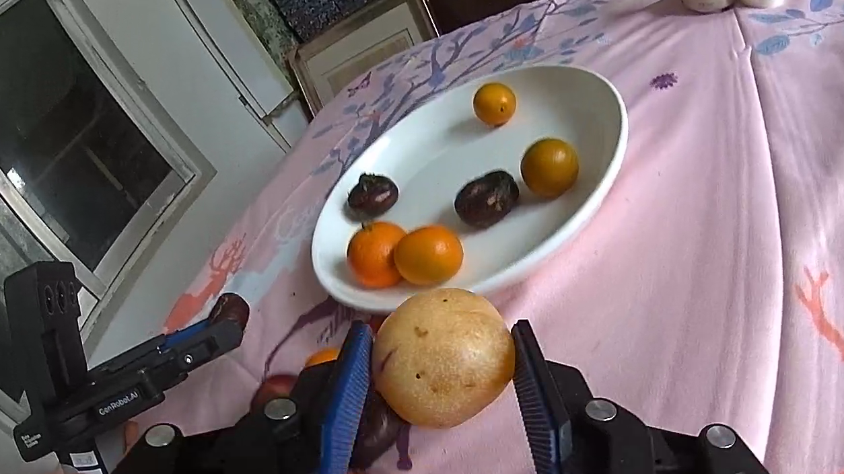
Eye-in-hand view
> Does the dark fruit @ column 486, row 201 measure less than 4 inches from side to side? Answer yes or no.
yes
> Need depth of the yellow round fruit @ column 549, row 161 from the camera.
The yellow round fruit @ column 549, row 161 sits about 9.4 inches away.
